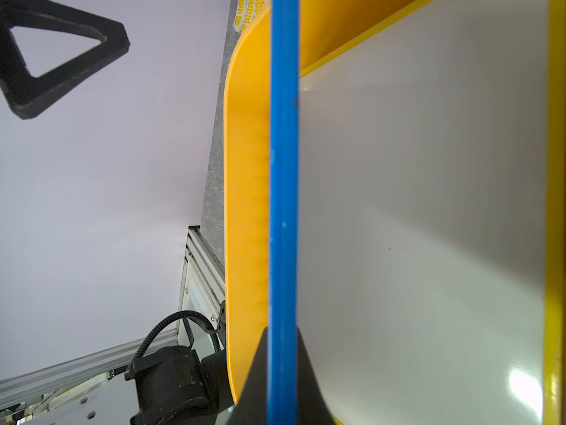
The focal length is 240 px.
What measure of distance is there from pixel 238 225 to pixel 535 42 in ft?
0.730

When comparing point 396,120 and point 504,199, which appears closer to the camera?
point 504,199

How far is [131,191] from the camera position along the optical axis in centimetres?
44.0

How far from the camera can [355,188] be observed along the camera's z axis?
0.663 ft

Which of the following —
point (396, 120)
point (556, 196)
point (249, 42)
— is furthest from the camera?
point (249, 42)

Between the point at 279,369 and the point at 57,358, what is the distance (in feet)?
2.222

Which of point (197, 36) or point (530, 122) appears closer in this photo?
point (530, 122)

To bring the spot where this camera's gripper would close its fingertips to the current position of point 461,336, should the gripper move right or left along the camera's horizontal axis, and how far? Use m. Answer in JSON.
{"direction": "right", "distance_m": 0.110}

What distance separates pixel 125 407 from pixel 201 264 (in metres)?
0.263

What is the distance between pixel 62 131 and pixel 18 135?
49 mm

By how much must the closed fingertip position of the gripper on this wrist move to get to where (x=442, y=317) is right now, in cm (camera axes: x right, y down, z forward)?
(10.4, 1.4, 6.1)

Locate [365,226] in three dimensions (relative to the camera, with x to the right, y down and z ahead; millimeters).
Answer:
(67, 11, 196)

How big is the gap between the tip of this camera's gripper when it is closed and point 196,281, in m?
0.447

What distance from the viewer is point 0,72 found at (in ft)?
0.391

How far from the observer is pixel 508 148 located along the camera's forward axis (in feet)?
0.430

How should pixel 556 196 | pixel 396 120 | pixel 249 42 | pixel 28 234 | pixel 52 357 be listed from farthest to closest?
pixel 52 357 > pixel 28 234 > pixel 249 42 > pixel 396 120 > pixel 556 196

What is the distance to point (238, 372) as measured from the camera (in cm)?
23.2

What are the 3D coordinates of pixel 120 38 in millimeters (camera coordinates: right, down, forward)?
(-105, -105, 148)

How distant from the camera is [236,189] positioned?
227mm

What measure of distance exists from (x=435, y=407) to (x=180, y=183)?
0.479m

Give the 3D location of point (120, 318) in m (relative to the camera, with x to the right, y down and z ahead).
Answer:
(-0.364, 0.221, 0.527)

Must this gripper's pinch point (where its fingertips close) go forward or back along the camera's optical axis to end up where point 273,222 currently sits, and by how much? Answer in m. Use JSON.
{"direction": "back", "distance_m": 0.040}

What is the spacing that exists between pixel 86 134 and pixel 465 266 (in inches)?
19.73

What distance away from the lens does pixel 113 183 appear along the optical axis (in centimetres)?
41.7

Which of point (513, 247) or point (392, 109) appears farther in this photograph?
point (392, 109)

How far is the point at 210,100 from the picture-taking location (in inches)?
17.79

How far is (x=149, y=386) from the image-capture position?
24.3 cm
